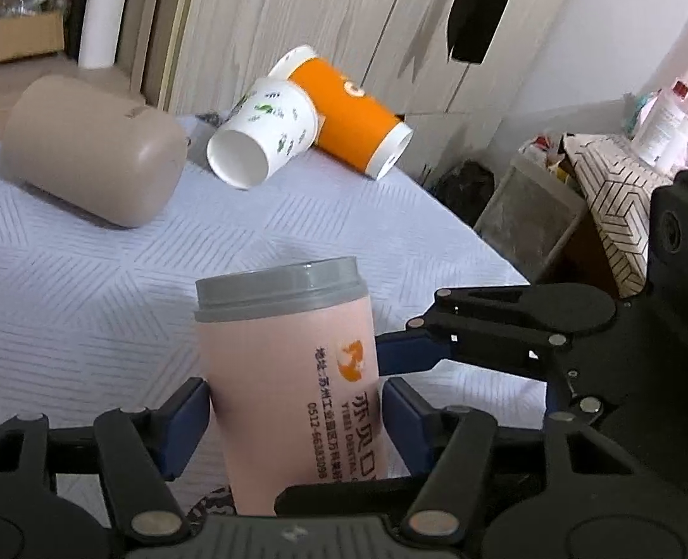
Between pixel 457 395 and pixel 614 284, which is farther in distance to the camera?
pixel 614 284

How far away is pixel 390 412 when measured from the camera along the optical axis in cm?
13.9

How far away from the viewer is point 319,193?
389mm

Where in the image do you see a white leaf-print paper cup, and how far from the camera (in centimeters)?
[261, 139], 32.3 centimeters

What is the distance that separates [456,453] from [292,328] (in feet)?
0.21

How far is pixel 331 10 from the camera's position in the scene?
0.66 m

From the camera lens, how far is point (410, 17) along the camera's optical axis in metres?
0.77

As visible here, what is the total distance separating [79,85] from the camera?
24.1cm

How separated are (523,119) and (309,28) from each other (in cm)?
93.2

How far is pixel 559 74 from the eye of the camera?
1224 mm

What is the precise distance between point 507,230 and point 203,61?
84.3cm

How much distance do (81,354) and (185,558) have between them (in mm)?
190

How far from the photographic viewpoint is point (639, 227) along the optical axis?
622 millimetres

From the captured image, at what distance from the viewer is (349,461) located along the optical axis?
0.451 feet

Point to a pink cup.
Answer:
(292, 386)

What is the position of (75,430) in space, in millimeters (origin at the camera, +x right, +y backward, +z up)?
(-57, -85, -33)

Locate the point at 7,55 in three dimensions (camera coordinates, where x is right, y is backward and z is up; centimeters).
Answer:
(-47.7, -49.7, 32.9)

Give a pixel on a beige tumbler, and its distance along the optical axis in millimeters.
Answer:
[90,158], 231 millimeters

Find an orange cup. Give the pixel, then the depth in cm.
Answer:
(349, 114), 40.9 cm

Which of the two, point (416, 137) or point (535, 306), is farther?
point (416, 137)

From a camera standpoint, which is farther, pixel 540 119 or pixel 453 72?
pixel 540 119
